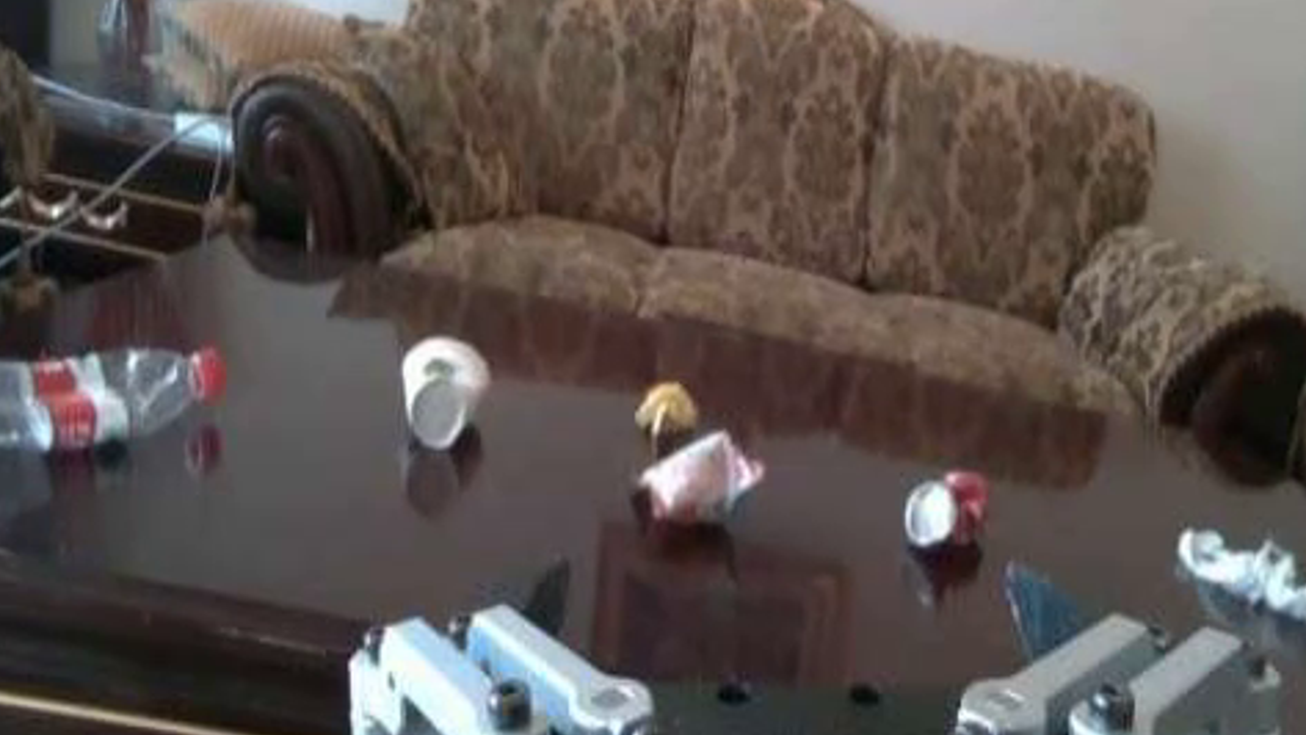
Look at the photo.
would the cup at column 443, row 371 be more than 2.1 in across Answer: Yes.
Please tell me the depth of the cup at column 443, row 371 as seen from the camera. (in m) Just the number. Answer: 0.92
